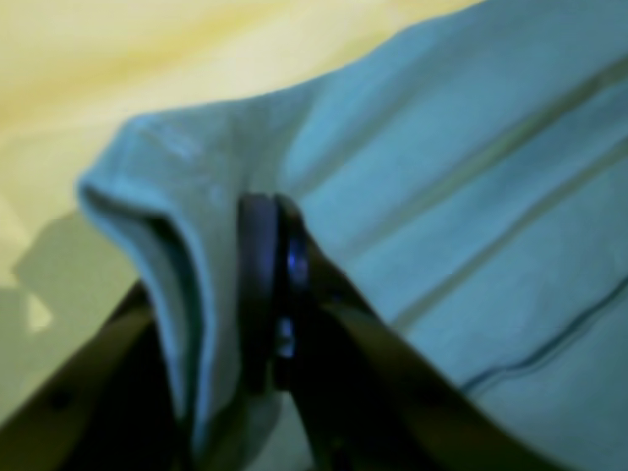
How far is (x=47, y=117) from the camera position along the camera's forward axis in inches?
5.46

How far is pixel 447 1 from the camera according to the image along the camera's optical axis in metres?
0.23

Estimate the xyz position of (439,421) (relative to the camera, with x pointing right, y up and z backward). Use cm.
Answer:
(1.7, -2.5, -6.3)

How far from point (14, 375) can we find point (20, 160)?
0.218 ft

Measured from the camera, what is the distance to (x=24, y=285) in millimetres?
130

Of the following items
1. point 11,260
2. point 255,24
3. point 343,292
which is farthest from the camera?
point 255,24

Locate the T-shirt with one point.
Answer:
[541, 204]

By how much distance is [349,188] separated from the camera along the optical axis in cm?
18.0

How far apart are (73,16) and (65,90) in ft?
0.07

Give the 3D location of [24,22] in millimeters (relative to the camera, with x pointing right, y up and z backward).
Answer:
(-87, 65, -130)

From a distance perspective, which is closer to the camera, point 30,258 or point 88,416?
point 88,416

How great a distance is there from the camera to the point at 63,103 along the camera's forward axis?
0.14 meters

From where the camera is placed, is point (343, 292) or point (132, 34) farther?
point (132, 34)

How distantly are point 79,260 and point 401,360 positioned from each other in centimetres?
10.8

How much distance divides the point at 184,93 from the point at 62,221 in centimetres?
6.3

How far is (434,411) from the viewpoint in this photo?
0.213ft

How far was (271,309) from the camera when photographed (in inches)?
3.99

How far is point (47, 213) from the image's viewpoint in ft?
0.44
